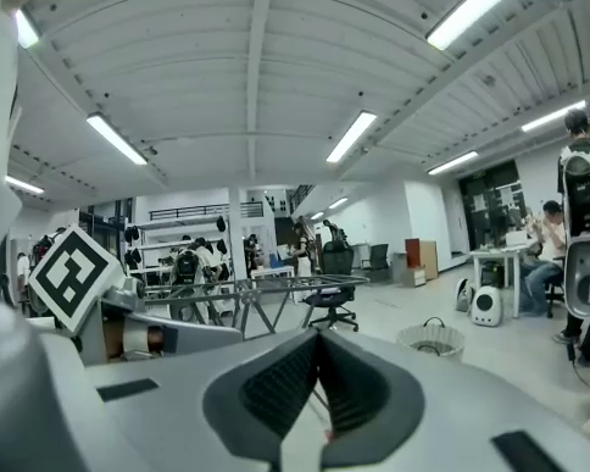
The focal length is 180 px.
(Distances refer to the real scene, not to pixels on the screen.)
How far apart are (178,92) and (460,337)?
10.972 feet

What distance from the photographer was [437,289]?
2634mm

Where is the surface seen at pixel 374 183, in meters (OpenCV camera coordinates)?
(2.204, -1.492, 4.711)

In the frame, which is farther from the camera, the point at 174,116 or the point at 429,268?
the point at 429,268

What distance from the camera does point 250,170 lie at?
3.523 metres

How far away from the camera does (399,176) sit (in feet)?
12.559

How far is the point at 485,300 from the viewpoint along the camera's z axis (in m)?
1.180

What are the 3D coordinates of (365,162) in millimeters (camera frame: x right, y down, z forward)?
(1581, -1712, 3866)

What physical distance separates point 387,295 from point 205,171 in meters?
4.432

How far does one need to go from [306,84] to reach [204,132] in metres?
1.621

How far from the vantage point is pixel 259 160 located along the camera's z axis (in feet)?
11.644

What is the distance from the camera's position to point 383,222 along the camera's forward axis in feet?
14.898

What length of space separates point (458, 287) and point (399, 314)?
86.9 centimetres

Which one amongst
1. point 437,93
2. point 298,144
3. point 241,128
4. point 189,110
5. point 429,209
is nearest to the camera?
point 437,93

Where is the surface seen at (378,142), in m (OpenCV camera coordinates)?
(1.354, -1.596, 2.671)

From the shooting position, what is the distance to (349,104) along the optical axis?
206.1 centimetres

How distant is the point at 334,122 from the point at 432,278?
3.789 m

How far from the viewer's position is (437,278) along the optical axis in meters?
3.337

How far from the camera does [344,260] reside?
2364mm

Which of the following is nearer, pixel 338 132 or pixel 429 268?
pixel 338 132

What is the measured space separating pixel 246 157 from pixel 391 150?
2888 mm

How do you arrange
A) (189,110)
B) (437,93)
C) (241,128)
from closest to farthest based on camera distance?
(437,93) < (189,110) < (241,128)

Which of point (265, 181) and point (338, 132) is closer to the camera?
point (338, 132)
